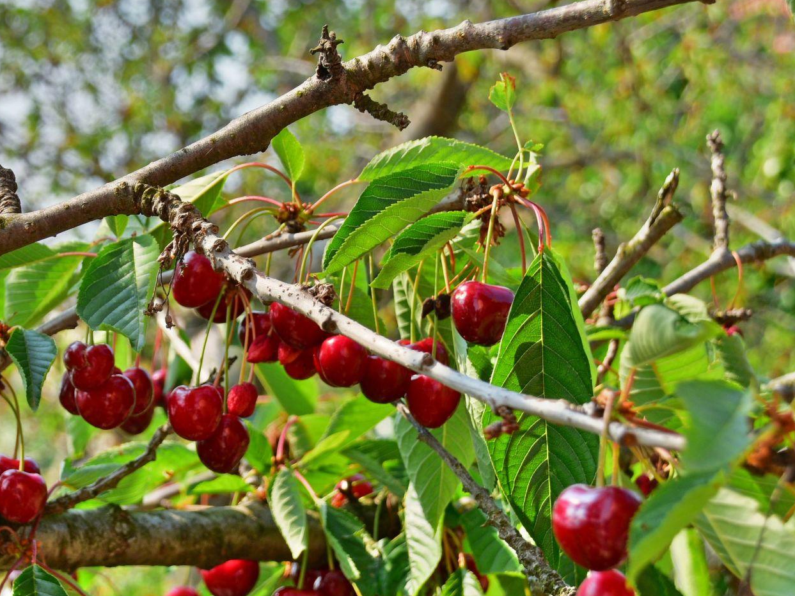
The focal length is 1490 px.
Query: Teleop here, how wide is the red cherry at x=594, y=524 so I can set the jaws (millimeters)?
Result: 20
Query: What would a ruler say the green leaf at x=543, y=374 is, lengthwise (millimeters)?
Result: 95
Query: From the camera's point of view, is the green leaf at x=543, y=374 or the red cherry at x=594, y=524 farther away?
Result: green leaf
